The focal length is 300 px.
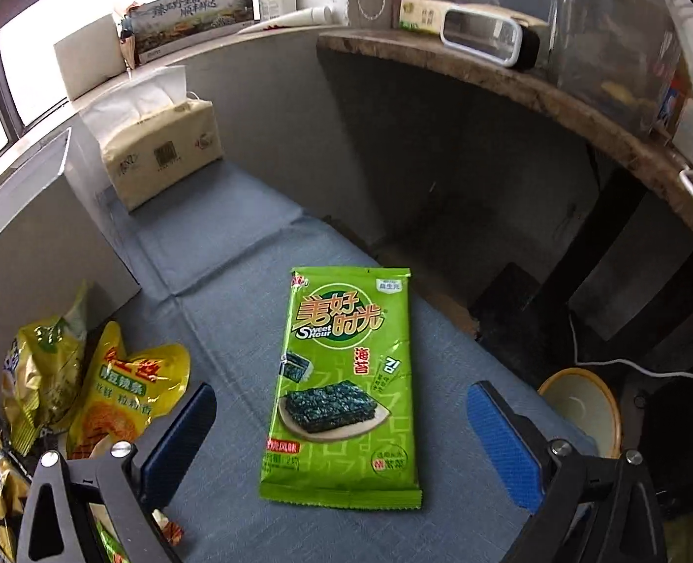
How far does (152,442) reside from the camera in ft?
0.213

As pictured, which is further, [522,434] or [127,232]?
[127,232]

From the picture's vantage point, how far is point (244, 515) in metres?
0.116

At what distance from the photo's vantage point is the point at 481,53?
0.275 meters

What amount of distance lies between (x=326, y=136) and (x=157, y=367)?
1.816 ft

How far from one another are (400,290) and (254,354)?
3.90 inches

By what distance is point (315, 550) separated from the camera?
0.347ft

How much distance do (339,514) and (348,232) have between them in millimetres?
675

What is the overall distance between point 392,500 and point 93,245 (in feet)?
0.790

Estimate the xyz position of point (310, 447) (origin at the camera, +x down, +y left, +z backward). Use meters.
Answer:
(0.080, 0.018, -0.130)

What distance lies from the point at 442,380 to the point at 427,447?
41 mm

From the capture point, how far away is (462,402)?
0.155 meters

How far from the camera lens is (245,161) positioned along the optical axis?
1.581 feet

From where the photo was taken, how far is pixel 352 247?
23.3 centimetres

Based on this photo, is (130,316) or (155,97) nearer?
(130,316)

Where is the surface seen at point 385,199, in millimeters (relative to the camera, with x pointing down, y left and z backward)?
(-247, -117, -876)

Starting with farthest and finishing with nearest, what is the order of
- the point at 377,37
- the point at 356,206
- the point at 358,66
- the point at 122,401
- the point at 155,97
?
the point at 356,206
the point at 358,66
the point at 377,37
the point at 155,97
the point at 122,401

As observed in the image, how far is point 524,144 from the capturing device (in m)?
0.818

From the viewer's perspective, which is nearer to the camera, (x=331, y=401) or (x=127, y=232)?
(x=331, y=401)

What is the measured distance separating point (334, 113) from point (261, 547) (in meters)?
0.651

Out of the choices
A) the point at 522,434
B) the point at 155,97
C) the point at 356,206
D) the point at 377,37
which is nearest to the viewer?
the point at 522,434

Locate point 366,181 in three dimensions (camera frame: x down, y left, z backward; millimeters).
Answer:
(-262, -53, -760)

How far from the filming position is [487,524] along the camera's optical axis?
10.9 cm
